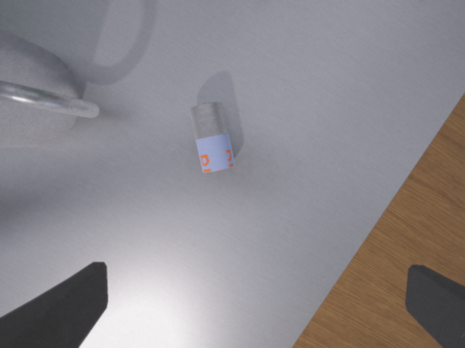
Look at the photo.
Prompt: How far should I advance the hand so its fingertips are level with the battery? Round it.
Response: 12 centimetres

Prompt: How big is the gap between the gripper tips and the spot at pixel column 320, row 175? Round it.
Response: 16 centimetres

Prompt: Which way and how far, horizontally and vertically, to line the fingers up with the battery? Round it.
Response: left: 2 centimetres; up: 5 centimetres

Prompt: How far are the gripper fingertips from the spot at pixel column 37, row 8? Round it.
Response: 26 centimetres

